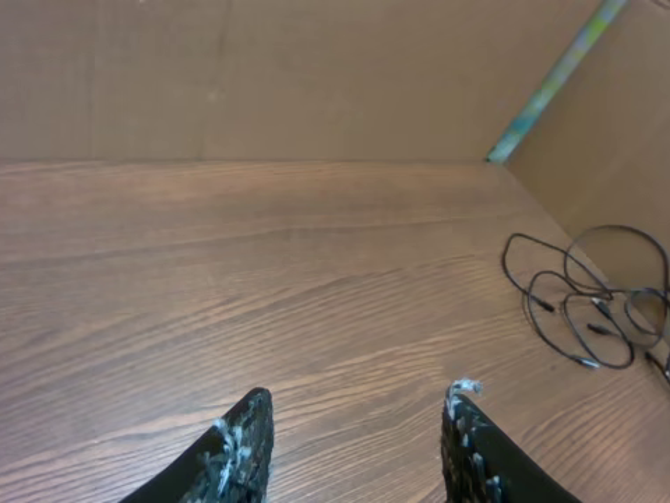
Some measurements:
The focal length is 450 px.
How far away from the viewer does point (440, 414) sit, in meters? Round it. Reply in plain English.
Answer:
From the lens, point (440, 414) is about 0.55 m away.
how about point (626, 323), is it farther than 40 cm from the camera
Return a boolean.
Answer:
true
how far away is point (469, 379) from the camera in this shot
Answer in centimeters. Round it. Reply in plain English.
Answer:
The distance between the lens and point (469, 379) is 60 cm.
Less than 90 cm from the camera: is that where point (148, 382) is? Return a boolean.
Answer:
true
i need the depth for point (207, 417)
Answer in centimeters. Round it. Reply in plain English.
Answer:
Relative to the camera, point (207, 417) sits at a depth of 45 cm.
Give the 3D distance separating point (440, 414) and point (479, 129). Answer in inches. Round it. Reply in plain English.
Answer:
Straight-line distance, point (440, 414) to point (479, 129): 26 in.
